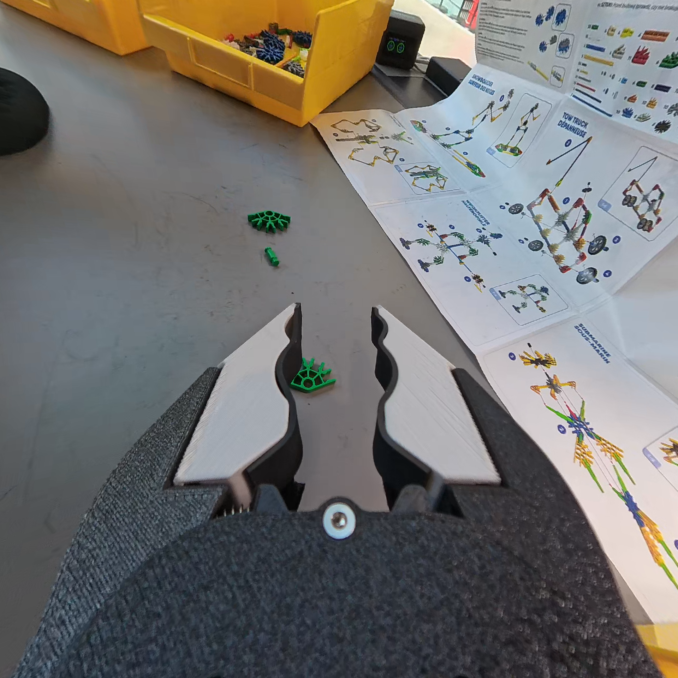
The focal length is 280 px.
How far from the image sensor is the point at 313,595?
1.70 inches

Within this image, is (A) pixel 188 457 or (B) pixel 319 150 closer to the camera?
(A) pixel 188 457

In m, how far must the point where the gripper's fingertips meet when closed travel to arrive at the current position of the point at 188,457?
0.102

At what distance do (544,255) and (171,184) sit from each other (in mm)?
386

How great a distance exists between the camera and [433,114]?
1.402 ft

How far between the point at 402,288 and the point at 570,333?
16.3cm

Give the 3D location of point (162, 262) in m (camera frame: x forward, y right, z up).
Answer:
(0.218, -0.136, 0.058)

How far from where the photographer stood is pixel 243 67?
0.310 meters

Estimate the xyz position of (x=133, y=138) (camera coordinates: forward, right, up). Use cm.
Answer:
(28.4, -20.5, 20.0)

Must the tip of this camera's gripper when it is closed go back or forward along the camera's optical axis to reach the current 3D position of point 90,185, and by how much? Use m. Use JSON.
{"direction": "forward", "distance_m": 0.090}

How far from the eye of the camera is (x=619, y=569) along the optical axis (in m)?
0.171

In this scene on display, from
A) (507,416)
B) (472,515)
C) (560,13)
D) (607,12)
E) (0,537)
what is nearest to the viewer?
(472,515)

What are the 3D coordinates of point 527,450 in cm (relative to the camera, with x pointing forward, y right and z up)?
(6.9, 4.5, -2.7)

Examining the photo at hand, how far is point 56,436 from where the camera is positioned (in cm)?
15.2

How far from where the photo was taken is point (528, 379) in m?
0.229

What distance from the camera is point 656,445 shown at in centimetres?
21.6

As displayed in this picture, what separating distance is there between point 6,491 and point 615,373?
1.371 ft

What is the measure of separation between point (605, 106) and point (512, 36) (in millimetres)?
165

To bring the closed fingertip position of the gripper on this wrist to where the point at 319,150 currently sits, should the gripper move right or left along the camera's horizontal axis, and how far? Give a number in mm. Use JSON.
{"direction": "left", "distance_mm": 23}

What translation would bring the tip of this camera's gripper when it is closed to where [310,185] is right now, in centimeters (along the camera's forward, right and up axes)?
(14.8, -3.0, 14.8)

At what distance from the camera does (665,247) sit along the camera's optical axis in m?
0.233

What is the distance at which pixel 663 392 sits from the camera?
9.40 inches

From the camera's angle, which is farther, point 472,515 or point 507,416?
point 507,416

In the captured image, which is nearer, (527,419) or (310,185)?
(527,419)

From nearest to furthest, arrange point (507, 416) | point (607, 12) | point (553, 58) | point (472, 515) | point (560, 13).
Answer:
point (472, 515) → point (507, 416) → point (607, 12) → point (560, 13) → point (553, 58)

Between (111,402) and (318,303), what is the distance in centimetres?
14.7

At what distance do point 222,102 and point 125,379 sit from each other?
0.362 meters
